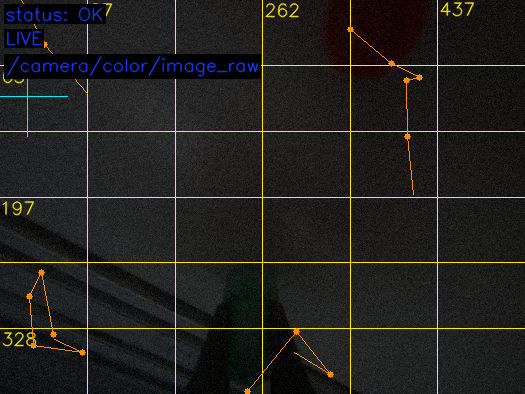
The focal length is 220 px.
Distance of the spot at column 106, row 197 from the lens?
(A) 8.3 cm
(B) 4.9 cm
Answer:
(A)
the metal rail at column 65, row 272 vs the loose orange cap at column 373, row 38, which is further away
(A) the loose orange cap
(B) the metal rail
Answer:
(B)
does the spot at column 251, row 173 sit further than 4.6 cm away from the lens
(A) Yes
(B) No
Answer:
(A)
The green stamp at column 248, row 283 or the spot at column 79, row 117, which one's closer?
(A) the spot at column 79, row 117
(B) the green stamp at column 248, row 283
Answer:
(A)
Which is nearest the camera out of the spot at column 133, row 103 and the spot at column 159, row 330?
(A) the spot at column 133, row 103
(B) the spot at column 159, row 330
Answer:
(A)
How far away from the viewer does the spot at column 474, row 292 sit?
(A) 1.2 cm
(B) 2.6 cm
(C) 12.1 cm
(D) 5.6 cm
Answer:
(C)
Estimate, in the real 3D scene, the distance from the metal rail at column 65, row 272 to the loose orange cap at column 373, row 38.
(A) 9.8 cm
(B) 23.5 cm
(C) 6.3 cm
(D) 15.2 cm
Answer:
(D)
